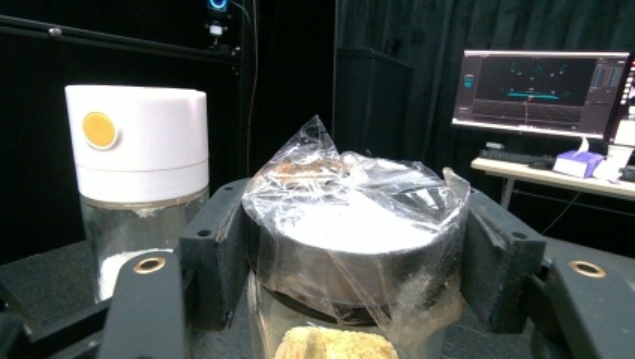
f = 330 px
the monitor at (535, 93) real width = 351 millimetres
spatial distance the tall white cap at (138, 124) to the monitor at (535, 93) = 1693 millimetres
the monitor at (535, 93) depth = 1424 millimetres
